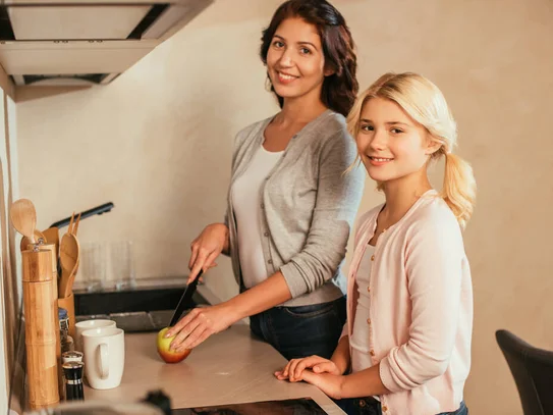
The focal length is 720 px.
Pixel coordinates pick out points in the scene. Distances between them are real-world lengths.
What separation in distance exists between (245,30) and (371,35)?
17.2 inches

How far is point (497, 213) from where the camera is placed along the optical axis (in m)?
2.63

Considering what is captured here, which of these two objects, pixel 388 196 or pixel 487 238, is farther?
pixel 487 238

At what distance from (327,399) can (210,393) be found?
0.69 ft

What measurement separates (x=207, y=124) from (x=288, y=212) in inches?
31.7

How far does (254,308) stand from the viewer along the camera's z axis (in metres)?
1.56

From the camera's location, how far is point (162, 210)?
2.38m

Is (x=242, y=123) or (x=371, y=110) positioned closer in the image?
(x=371, y=110)

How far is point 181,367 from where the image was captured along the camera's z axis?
4.80 ft

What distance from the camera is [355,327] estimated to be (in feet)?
4.83

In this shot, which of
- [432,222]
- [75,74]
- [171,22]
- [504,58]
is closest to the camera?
[171,22]

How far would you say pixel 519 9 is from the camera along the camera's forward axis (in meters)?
2.57

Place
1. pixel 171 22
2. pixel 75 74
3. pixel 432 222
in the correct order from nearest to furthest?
pixel 171 22
pixel 432 222
pixel 75 74

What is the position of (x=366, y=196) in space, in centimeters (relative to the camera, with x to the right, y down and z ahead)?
(32, -4, 256)

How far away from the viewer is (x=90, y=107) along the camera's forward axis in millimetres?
2287

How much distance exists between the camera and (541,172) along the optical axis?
2.64 meters

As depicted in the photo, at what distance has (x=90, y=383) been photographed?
4.32 ft

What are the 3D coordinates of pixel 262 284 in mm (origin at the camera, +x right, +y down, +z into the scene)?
(-31, 170, 1589)

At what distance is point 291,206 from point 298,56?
0.35m

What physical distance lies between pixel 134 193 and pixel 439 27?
119cm

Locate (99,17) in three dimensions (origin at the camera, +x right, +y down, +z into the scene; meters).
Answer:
(-0.25, -0.27, 1.02)

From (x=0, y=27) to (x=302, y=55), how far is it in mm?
788

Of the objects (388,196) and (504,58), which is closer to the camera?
(388,196)
